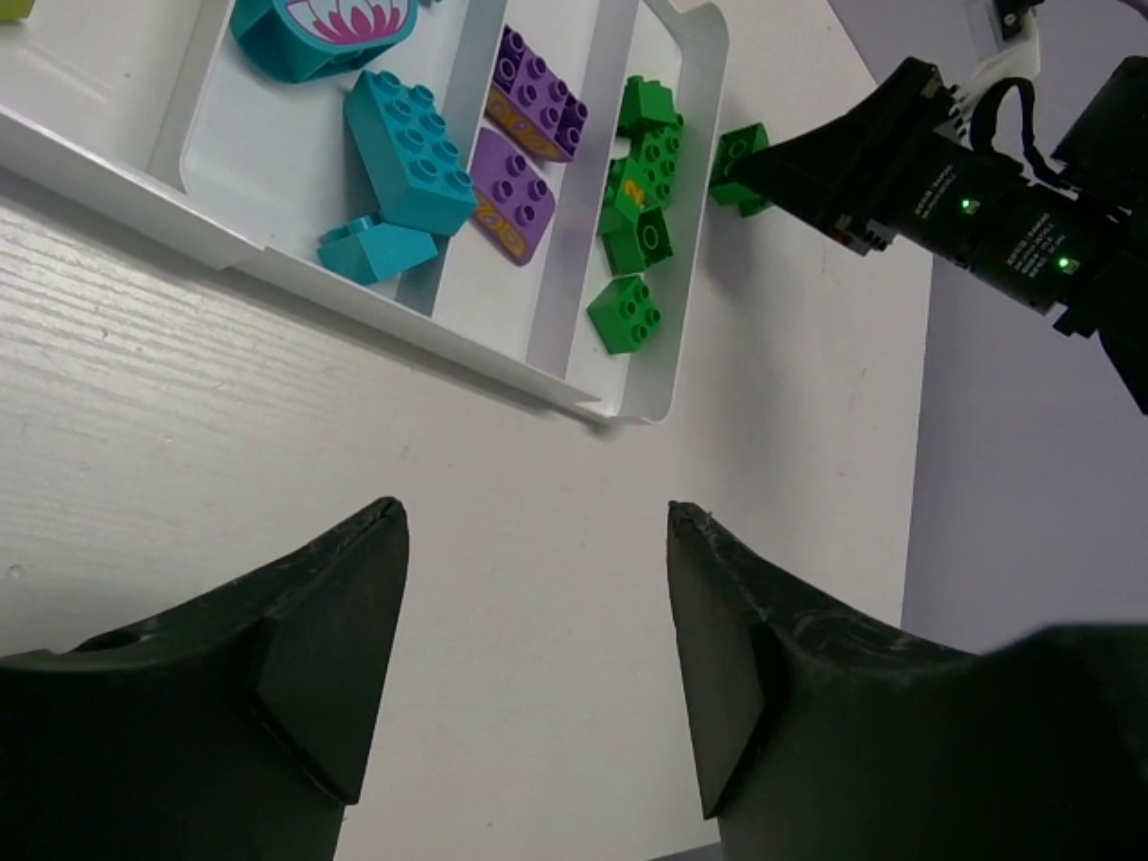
If the photo were flipped horizontally, which side would the white tray at <137, 112> be on, left or right?
A) right
B) left
A
Ignoring the half of the frame that the part of the white tray at <137, 112> is missing from, which half remains to look at, right or left?
A) left
B) right
A
